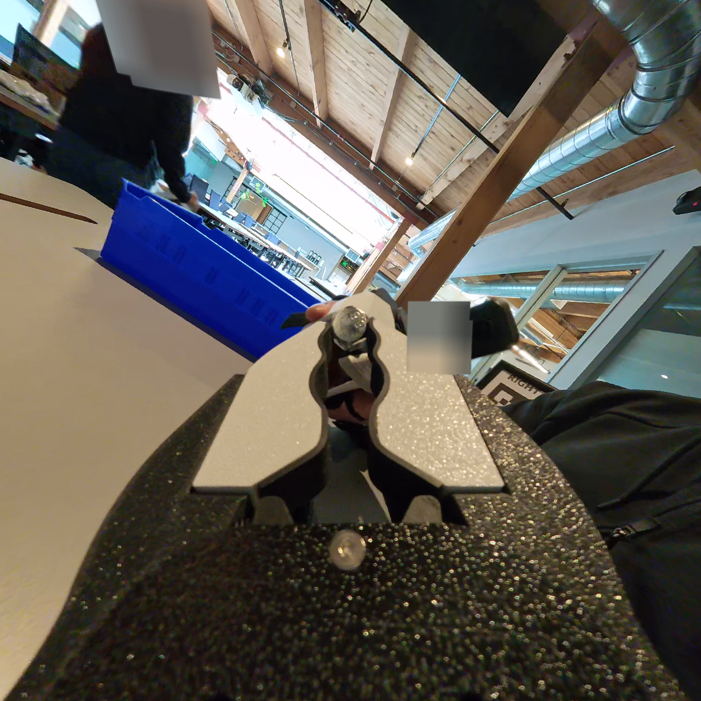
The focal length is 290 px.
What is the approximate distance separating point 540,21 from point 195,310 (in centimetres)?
260.3

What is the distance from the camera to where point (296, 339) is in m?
0.113

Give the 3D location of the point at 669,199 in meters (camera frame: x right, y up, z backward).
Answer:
(2.411, 1.140, -2.226)

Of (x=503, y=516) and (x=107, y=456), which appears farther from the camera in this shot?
(x=107, y=456)

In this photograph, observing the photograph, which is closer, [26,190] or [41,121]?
[26,190]

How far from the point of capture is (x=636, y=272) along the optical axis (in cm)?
250.8

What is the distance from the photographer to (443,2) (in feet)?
5.545

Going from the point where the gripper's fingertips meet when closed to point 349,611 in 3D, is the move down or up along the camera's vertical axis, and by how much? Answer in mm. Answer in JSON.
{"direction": "down", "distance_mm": 48}

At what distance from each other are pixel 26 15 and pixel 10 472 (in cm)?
799.5

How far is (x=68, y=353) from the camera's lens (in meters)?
0.210

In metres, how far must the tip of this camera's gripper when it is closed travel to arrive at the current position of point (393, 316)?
0.089

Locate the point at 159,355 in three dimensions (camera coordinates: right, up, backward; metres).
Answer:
(-0.180, -0.005, -0.277)

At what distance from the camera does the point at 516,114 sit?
275.0cm

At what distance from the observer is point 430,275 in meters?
1.806

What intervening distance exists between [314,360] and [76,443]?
0.155 m

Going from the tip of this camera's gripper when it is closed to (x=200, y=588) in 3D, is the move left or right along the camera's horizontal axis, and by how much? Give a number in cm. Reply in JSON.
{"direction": "left", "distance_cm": 2.3}

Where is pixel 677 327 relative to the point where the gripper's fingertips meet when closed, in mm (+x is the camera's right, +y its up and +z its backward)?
(1990, 129, -1644)

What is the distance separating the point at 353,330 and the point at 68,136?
5.331ft

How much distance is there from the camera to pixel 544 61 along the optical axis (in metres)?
1.747

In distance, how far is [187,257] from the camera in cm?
38.1

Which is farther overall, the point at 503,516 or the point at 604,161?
the point at 604,161

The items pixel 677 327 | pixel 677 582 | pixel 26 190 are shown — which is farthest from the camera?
pixel 677 327

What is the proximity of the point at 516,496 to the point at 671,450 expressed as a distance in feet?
1.175

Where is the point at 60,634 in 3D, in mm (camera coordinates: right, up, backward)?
(-43, -42, -43)

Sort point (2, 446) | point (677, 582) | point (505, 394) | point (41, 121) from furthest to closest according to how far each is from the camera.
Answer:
1. point (41, 121)
2. point (505, 394)
3. point (677, 582)
4. point (2, 446)

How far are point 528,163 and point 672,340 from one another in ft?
4.528

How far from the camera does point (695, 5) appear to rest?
1196 mm
